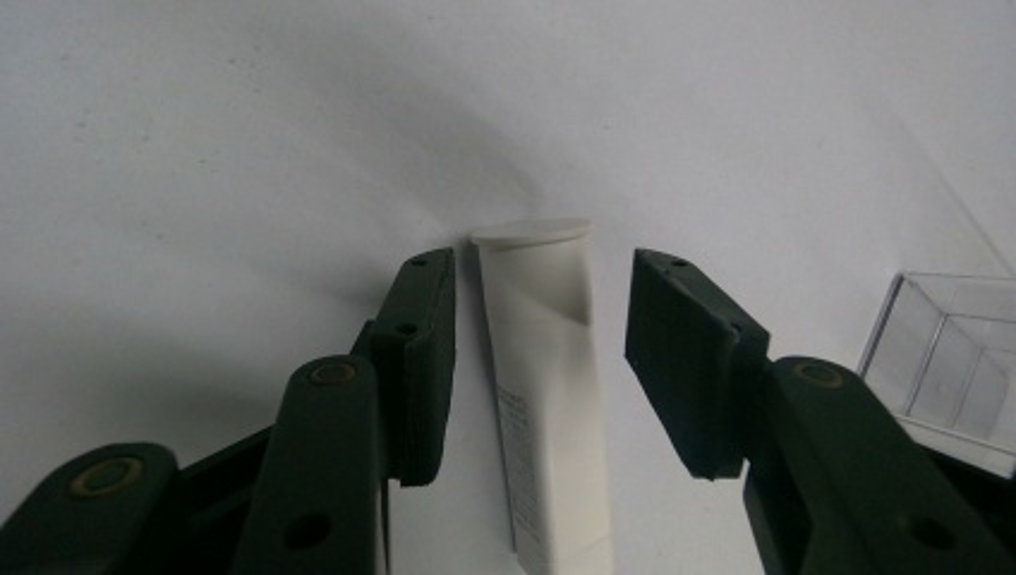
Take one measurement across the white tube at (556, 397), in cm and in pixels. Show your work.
Real size ≈ 2.4 cm
Endpoints: (497, 402), (600, 394)
Size in pixels = √((600 − 497)² + (402 − 394)²) = 103 px
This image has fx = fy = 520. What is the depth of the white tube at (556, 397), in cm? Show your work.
Depth = focal length × real size / size in pixels = 520 × 2.4 / 103 = 12.1 cm
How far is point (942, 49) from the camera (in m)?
0.208
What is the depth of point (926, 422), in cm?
23.4
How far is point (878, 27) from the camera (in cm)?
18.7
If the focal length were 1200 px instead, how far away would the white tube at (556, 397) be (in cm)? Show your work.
Depth = focal length × real size / size in pixels = 1200 × 2.4 / 103 = 28.0 cm
